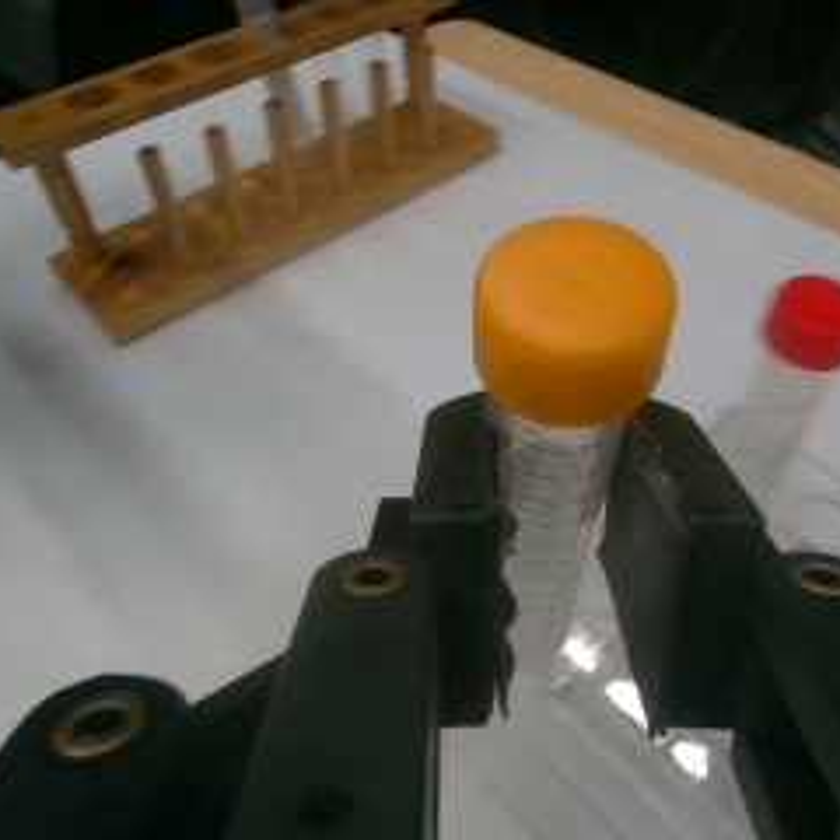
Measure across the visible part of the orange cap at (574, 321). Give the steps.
Physical span ~ 1.8 cm
Opposite edges: (574, 218), (574, 425)
Apparent span = 425 - 218 = 207 px
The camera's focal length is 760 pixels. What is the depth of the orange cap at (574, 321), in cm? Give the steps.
Depth = focal length * physical span / apparent span = 760 * 1.8 / 207 = 6.6 cm
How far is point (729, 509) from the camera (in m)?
0.073
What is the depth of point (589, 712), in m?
0.229
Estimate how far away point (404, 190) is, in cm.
40.8
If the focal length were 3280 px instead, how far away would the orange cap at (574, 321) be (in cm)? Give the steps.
Depth = focal length * physical span / apparent span = 3280 * 1.8 / 207 = 28.5 cm
